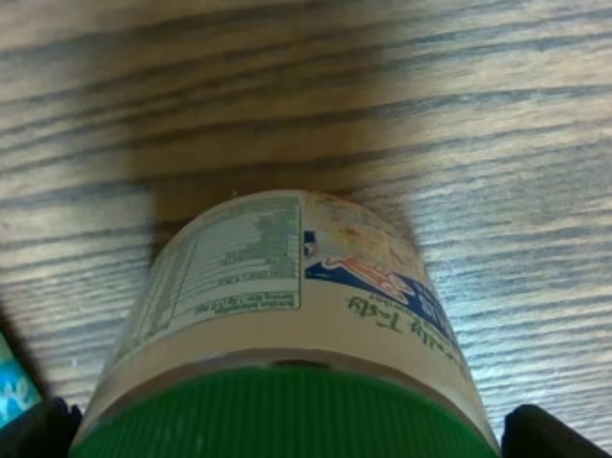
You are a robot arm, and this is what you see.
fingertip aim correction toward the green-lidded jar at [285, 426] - 0.2 cm left, 2.4 cm up.
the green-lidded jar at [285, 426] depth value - 6.4 cm.
